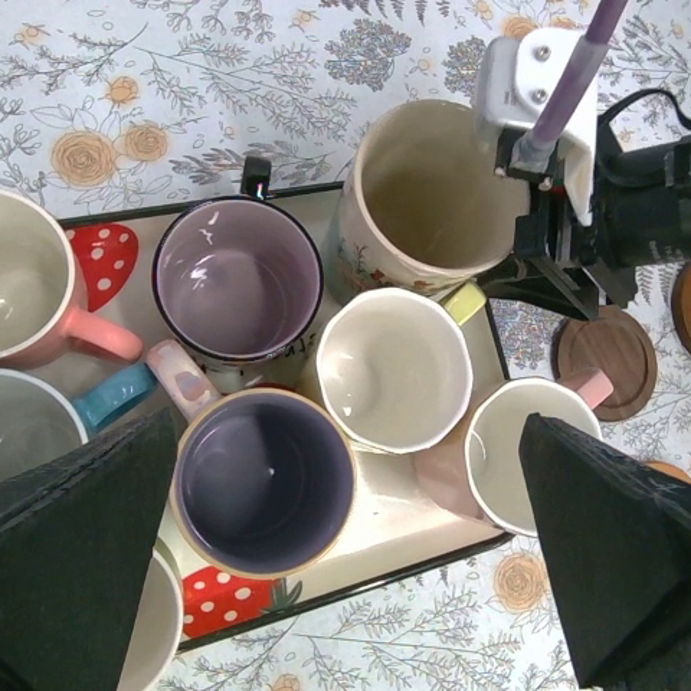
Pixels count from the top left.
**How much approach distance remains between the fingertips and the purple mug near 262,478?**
7cm.

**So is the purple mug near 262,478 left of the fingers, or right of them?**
I'm going with left.

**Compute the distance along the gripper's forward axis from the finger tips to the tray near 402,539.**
9cm forward.

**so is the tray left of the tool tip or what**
no

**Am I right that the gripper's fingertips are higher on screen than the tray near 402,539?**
Yes.

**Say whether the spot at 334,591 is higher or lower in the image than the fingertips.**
The spot at 334,591 is lower in the image.

